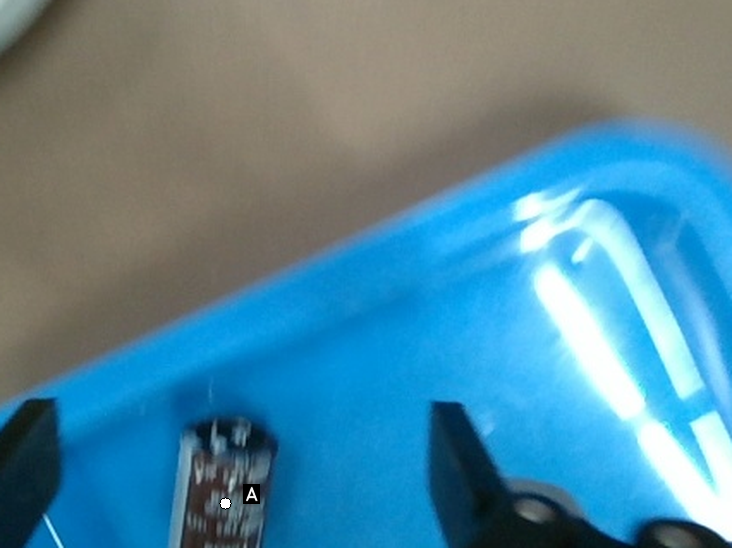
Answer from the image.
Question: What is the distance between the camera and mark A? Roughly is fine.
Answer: 8 inches or so.

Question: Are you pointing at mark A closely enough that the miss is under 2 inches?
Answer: yes

